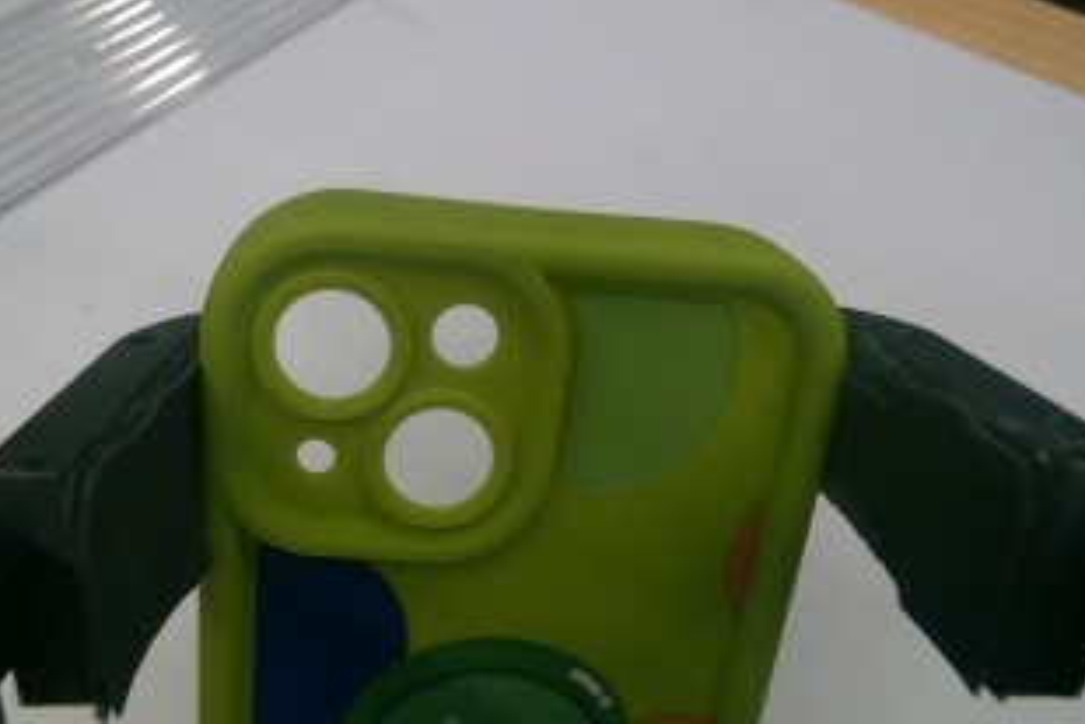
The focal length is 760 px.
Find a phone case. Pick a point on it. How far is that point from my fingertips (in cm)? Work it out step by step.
Where the fingertips would meet: at (510, 348), depth ~ 11.2 cm
Phone case: at (519, 386), depth ~ 8.3 cm
Ahead = object depth - fingertip depth = 8.3 - 11.2 = -2.9 cm
Right of the fingertips ~ -0.1 cm
Down from the fingertips ~ 0.2 cm
Total distance = sqrt(ahead**2 + right**2 + down**2) = sqrt((-2.9)**2 + (-0.1)**2 + 0.2**2) = 2.9 cm
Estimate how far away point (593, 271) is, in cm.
8.0
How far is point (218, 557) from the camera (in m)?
0.085
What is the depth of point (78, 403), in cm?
6.9
